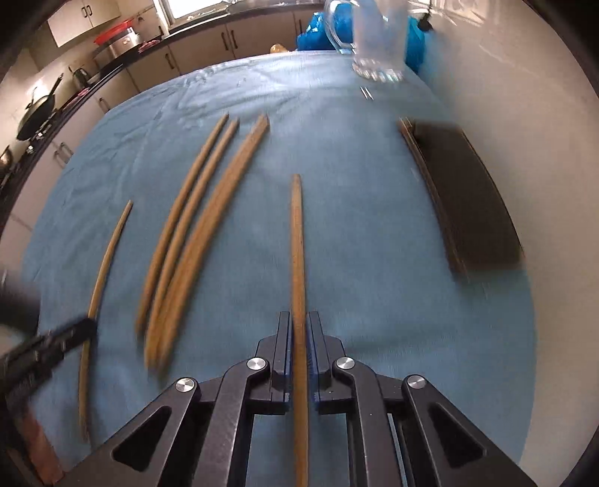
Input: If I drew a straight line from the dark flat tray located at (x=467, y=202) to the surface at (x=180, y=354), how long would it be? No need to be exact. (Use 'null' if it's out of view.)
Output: about 9 inches
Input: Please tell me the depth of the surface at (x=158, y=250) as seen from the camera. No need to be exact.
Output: about 6 inches
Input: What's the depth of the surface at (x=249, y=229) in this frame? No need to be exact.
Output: about 6 inches
